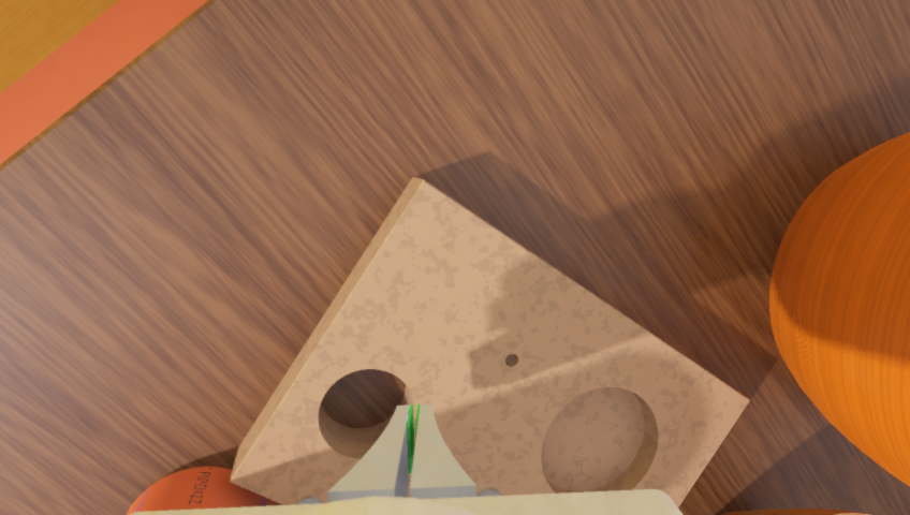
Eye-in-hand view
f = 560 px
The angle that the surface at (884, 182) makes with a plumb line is 10°.
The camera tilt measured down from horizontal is 73°.
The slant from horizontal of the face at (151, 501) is 90°.
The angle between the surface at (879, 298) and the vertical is 3°.
